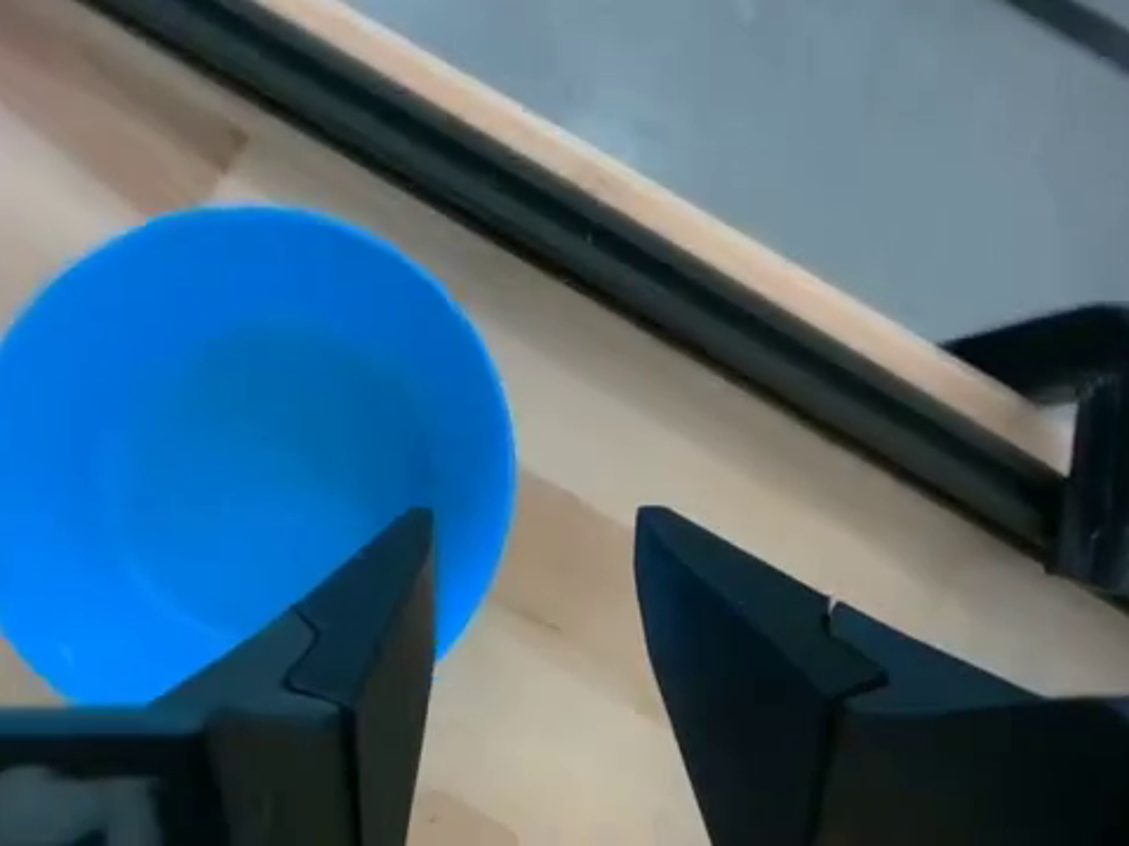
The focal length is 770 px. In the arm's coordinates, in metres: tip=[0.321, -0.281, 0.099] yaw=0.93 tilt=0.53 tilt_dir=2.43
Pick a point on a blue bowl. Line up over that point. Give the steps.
Blue bowl: at (241, 398)
Spot straight below the gripper: (517, 548)
Gap right in the picture ≈ -0.073 m
Gap up in the picture ≈ 0.041 m
Picture right, in the arm's axes = (cos(yaw), sin(yaw)) = (cos(0.93), sin(0.93)) = (0.598, 0.802)
Picture up, in the arm's axes = (-sin(yaw), cos(yaw)) = (-0.802, 0.598)
Move = gap right · picture right + gap up · picture up = -0.073 · (0.598, 0.802) + 0.041 · (-0.802, 0.598) = (-0.077, -0.034) m
Goal = tip + move = (0.321, -0.281) + (-0.077, -0.034) = (0.244, -0.315) m
Length of the move = √((-0.077)² + (-0.034)²) = 0.084 m
Lined up before the move (within 0.02 m)? 0.084 ≥ 0.02, so no
